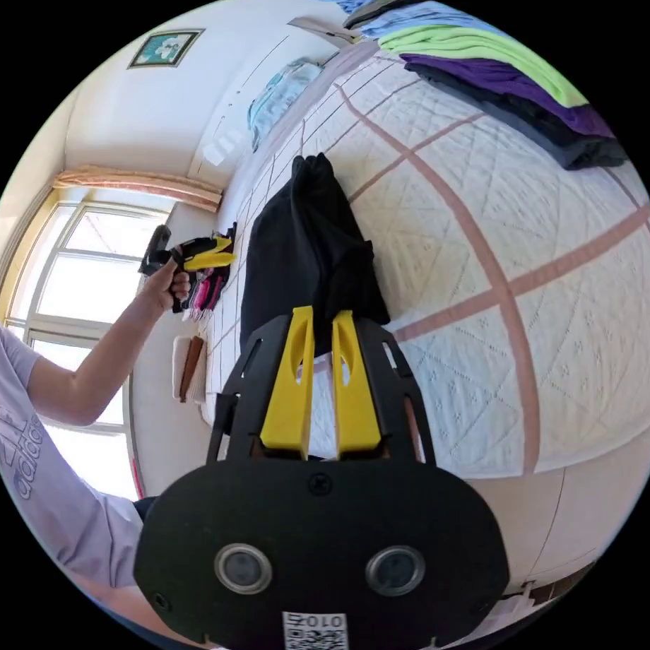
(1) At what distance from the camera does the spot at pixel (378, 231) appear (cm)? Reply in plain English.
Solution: The spot at pixel (378, 231) is at a depth of 17.7 cm.
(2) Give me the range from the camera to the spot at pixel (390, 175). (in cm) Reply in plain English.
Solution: The spot at pixel (390, 175) sits 17.2 cm from the camera.
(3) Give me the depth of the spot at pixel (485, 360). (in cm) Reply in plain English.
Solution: The spot at pixel (485, 360) lies at roughly 9.8 cm from the camera.
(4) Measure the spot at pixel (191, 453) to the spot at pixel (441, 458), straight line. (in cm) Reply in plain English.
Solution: Measured point to point, the spot at pixel (191, 453) and the spot at pixel (441, 458) are 137.3 cm apart.
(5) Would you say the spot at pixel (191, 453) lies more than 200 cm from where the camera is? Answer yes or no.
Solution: No
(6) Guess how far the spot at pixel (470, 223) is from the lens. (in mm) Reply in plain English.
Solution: The distance from the camera to the spot at pixel (470, 223) is 109 mm.
